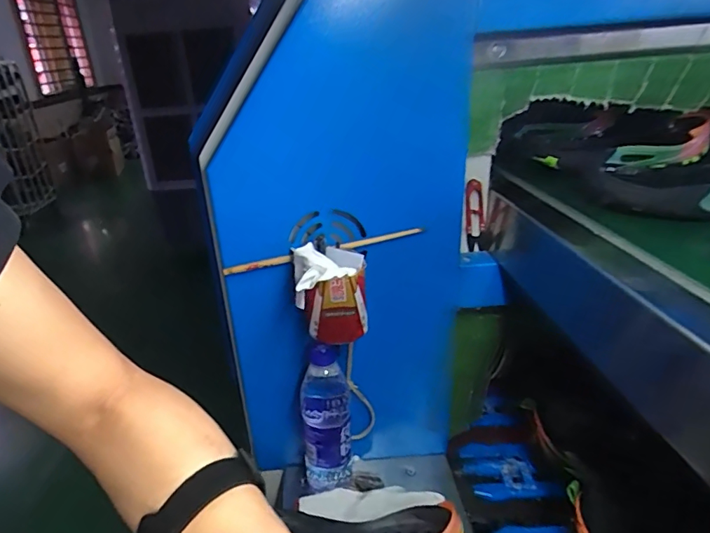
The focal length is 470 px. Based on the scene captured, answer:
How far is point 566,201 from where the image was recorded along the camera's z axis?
524 mm

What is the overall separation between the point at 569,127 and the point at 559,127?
0.014m

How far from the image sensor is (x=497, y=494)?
67.5 cm

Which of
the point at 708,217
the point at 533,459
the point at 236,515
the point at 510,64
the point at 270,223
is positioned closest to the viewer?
the point at 236,515

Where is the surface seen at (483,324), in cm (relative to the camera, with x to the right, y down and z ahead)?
(17.4, 7.9, 66.2)

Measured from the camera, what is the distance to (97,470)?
297 mm

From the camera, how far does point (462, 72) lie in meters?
0.490

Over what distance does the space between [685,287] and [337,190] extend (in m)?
0.523

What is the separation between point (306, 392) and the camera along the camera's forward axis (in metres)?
0.595

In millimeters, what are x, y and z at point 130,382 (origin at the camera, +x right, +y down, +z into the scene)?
(-153, 79, 307)

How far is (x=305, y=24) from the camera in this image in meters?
0.507

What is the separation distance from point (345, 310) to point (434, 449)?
32.7cm

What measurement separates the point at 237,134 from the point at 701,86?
0.626 meters

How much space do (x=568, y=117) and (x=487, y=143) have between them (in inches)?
10.39

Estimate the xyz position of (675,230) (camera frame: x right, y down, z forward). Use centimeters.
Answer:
(30.4, -3.5, 47.5)

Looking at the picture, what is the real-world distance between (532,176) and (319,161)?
1.040ft

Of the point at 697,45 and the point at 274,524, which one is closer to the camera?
the point at 274,524

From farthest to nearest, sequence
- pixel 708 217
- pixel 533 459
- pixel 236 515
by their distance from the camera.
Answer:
1. pixel 533 459
2. pixel 708 217
3. pixel 236 515

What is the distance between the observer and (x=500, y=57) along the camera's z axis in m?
0.507

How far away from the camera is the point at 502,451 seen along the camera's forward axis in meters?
0.732

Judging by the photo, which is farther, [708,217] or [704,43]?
[704,43]

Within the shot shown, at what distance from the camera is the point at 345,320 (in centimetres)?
50.4

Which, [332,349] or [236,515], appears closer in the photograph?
[236,515]
